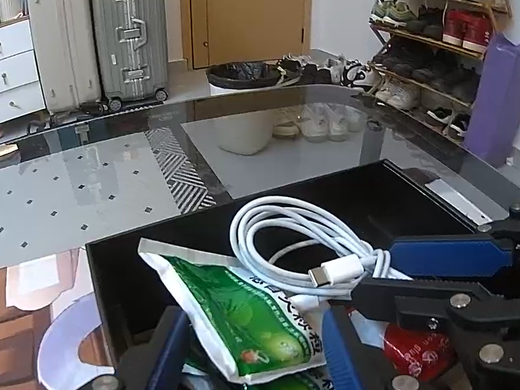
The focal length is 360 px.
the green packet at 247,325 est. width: 6.6cm
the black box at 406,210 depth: 20.0cm
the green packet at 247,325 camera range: 13.0cm
